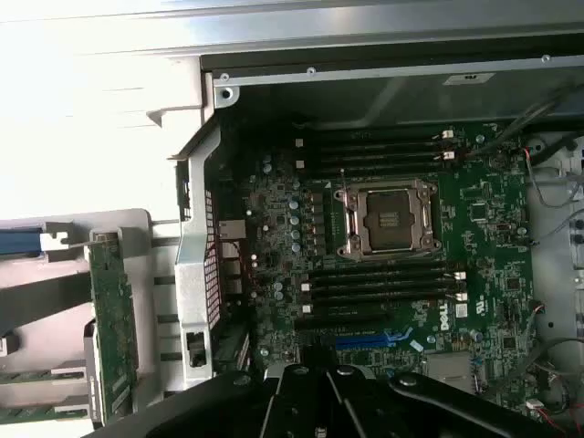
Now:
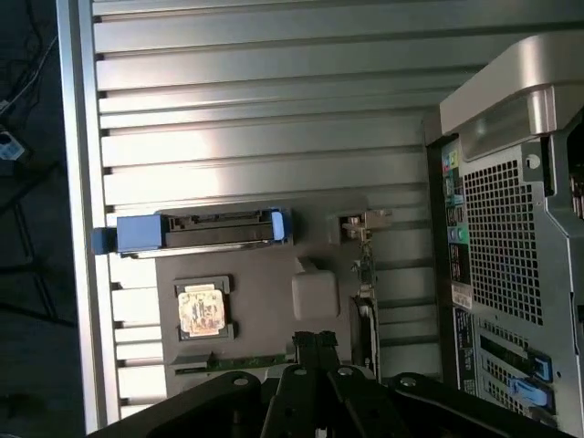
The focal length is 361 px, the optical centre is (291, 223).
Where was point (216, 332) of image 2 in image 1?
out of view
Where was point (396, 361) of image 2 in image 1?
[181, 375]
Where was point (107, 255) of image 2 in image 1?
out of view
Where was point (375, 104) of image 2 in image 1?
hidden
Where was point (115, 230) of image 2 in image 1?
out of view
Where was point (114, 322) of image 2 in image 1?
out of view
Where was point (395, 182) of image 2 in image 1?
hidden
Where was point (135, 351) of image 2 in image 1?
out of view
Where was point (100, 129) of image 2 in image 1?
out of view
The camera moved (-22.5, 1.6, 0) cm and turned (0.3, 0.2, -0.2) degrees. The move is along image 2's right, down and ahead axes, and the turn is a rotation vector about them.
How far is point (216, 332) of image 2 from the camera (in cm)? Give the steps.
Same point in image 1: out of view, so can't triangulate
Depth: about 34.8 cm
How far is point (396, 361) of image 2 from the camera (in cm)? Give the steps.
Same point in image 1: (181, 375)
Lens distortion: small
With the camera's turn undone = (181, 375) rotated by (-0.3, -0.2, 0.2) degrees = (179, 377)
Disparity in x = 179 - 396 = -217 px
Pixels from centre = 179 - 291 = -112 px
Depth = (focal length * move right - pixels from centre * move ahead) / disparity = (361 * (-22.5) - (-112) * 0) / (-217) = (-8122.5 - 0) / (-217) = -8122.5 / (-217) = 37.4 cm
